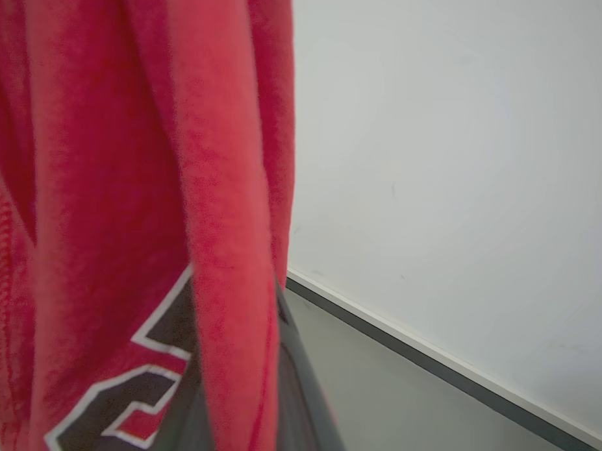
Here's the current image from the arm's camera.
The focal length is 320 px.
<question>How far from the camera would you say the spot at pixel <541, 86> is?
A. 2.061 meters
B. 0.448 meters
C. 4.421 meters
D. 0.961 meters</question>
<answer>B</answer>
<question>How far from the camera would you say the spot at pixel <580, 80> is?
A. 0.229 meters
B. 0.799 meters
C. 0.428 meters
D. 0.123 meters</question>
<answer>C</answer>
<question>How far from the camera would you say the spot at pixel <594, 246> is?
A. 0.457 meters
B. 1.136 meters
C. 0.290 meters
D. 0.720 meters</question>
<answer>A</answer>
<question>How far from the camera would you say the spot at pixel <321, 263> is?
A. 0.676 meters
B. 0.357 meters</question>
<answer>A</answer>
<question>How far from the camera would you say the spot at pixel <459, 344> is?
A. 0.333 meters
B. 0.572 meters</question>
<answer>B</answer>
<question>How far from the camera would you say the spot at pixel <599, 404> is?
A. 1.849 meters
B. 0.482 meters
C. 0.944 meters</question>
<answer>B</answer>
